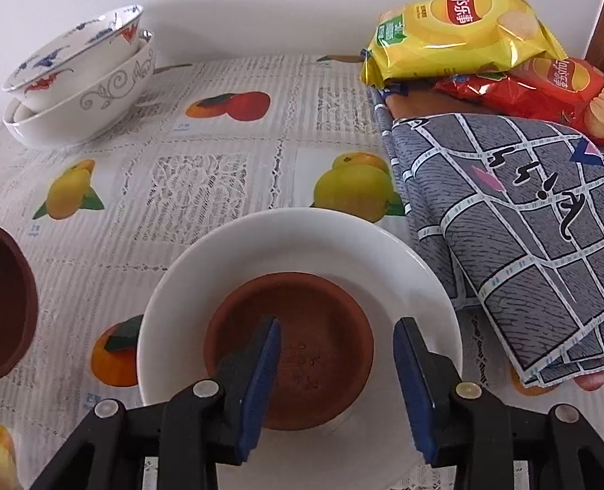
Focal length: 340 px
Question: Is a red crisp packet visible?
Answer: Yes.

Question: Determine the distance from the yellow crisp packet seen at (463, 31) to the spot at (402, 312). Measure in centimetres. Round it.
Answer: 25cm.

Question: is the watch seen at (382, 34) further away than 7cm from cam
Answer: I don't see a watch.

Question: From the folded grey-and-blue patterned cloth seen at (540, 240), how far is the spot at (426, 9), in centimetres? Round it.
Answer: 25cm.

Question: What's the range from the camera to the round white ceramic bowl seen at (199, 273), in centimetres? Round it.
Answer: 14cm.

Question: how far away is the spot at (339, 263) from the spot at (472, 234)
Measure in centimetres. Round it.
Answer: 7cm.

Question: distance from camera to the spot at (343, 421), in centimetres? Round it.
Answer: 13cm.

